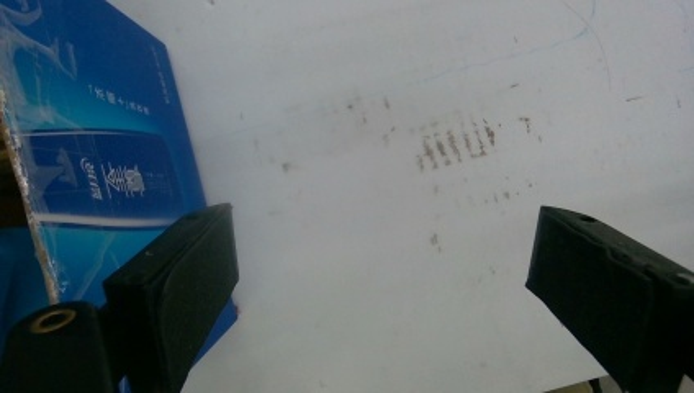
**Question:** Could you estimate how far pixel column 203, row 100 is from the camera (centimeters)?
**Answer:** 30.5 cm.

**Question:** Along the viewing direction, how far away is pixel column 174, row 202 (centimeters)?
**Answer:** The camera is 25.4 cm from pixel column 174, row 202.

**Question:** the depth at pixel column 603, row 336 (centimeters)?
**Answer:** I'd say 7.3 cm.

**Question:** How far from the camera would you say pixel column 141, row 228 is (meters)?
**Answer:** Maybe 0.209 m.

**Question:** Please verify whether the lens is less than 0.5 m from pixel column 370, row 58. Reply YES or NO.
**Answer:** YES.

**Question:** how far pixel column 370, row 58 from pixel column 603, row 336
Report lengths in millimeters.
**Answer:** About 278 mm.

